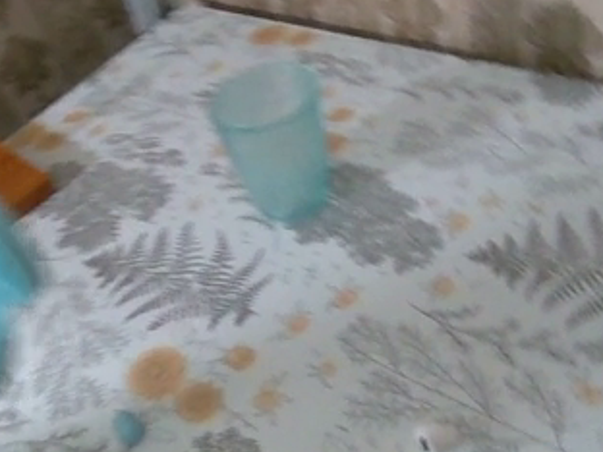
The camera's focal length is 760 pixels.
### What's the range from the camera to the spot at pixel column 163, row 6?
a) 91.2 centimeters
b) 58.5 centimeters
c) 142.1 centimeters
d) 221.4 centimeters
a) 91.2 centimeters

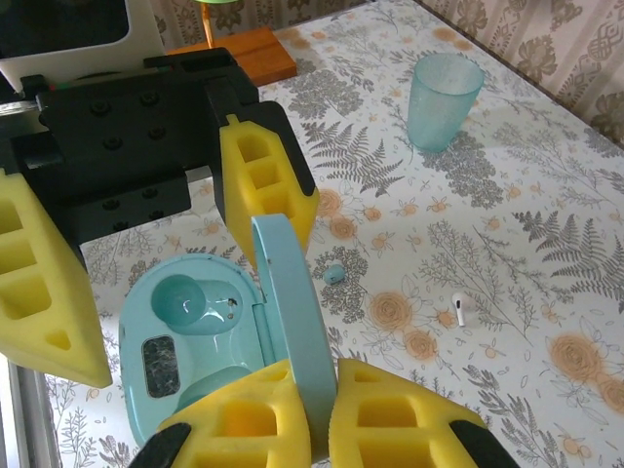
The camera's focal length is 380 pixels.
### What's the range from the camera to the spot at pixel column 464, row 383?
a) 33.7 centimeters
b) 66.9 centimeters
a) 33.7 centimeters

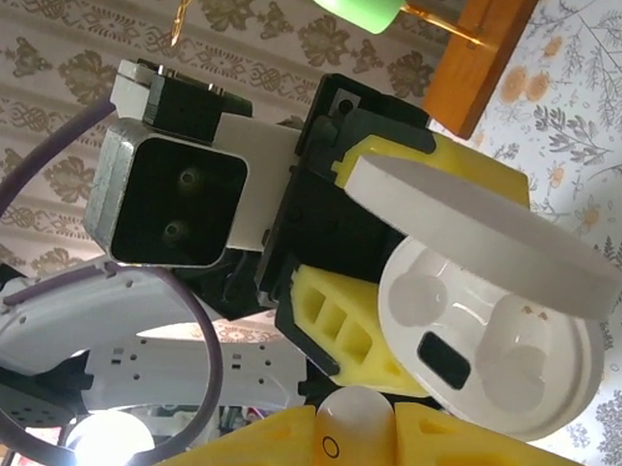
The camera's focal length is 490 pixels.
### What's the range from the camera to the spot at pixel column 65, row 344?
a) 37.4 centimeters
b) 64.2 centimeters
a) 37.4 centimeters

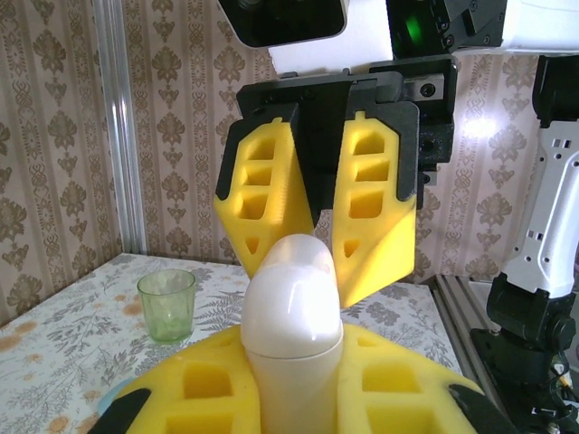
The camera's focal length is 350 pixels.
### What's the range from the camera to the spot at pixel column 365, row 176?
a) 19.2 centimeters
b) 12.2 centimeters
b) 12.2 centimeters

